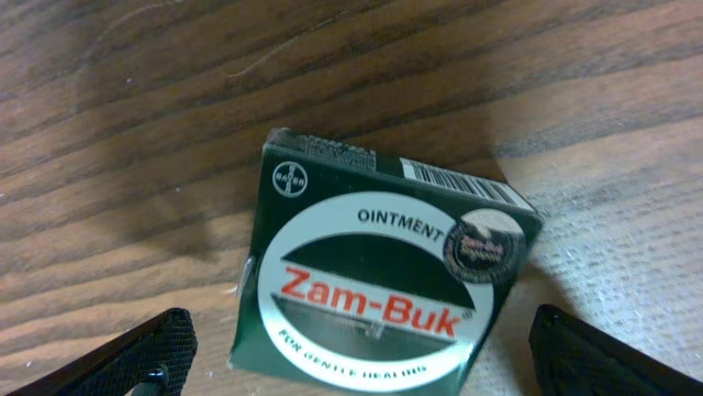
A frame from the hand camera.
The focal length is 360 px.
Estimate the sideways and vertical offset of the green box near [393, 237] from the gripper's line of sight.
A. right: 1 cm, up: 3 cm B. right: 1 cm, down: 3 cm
A
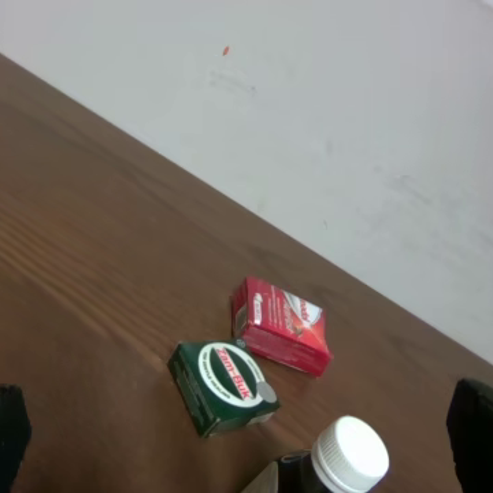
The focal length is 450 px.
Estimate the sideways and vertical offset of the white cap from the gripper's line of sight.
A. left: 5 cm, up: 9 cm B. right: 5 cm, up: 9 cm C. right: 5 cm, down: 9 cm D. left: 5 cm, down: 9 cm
C
